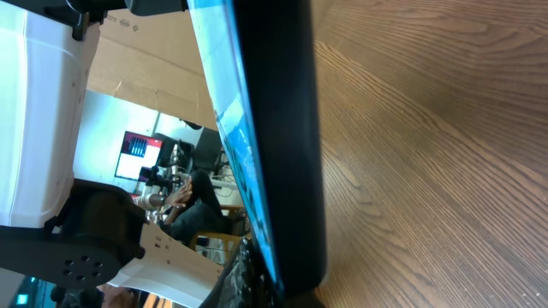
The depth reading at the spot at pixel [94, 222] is 27.1 cm.
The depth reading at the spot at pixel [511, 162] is 29.2 cm.
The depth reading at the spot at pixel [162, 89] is 76.1 cm.
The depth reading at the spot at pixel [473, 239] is 30.4 cm.
